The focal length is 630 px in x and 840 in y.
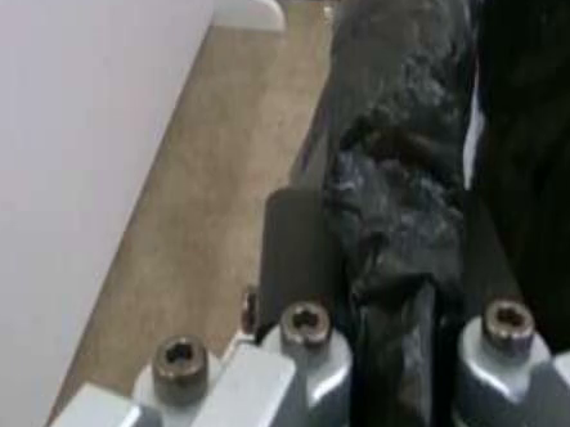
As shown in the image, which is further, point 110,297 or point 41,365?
point 110,297

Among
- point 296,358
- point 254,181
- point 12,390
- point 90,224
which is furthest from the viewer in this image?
point 254,181

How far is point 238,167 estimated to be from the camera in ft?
2.987

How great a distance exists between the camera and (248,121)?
38.42 inches

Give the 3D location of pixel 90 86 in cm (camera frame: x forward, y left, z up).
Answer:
(66.3, 20.4, 10.1)

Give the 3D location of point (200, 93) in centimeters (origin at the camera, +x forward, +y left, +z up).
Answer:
(101.6, 13.7, 14.7)

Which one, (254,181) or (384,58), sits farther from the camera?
(254,181)

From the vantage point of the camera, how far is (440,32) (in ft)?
0.373

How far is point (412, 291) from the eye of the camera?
3.95 inches

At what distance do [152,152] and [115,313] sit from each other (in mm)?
208

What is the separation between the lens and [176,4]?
3.063 feet

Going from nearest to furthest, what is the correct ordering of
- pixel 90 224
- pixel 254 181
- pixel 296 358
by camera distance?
pixel 296 358 < pixel 90 224 < pixel 254 181

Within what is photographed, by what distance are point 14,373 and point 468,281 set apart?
54.1cm

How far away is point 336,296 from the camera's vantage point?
0.355 feet

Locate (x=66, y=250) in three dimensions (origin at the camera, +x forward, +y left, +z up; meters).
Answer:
(0.643, 0.221, -0.027)

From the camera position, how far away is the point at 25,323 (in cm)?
57.4

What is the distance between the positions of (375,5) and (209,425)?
0.229 ft

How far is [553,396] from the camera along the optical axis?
0.083 meters

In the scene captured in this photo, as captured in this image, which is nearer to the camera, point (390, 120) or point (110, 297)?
point (390, 120)

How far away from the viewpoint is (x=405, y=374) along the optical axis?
0.318 feet

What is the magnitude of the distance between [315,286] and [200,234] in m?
0.724

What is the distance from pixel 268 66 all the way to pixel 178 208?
1.030 feet

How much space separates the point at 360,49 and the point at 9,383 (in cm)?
52.8
